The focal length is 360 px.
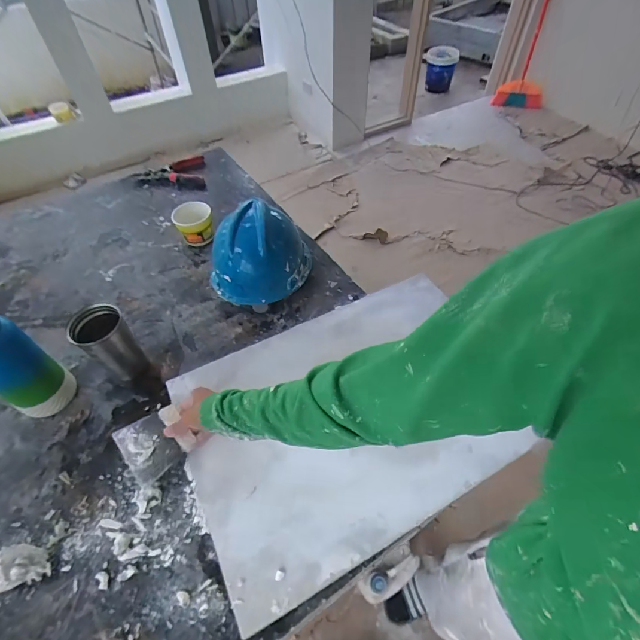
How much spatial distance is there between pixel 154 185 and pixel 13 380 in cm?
72.4

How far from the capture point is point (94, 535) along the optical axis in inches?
21.15

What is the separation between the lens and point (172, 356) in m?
0.732

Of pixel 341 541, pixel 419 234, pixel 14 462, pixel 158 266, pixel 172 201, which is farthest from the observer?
pixel 419 234

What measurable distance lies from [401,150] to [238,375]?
2.483m

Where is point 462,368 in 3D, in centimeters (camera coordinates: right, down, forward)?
(10.6, 3.6, 27.0)

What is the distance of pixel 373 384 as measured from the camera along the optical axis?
1.221 feet

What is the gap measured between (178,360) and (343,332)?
0.334m

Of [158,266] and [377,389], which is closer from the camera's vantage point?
[377,389]

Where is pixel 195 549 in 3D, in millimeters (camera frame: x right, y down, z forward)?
(-179, 331, 525)

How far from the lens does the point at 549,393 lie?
0.224 meters

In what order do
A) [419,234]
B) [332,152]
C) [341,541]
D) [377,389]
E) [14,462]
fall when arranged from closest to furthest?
[377,389] → [341,541] → [14,462] → [419,234] → [332,152]

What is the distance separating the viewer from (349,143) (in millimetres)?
2641

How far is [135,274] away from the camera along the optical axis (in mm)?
869

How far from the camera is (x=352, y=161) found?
256.0cm

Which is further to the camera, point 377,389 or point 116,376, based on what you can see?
point 116,376

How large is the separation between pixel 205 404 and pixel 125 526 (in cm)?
21.6

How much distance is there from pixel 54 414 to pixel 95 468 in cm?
14.5

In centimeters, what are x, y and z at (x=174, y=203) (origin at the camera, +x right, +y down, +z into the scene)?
(-41.2, -33.3, 103.6)

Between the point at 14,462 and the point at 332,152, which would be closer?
the point at 14,462

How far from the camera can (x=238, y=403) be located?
52.2cm

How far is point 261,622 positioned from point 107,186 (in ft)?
3.748

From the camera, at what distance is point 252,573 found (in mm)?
495
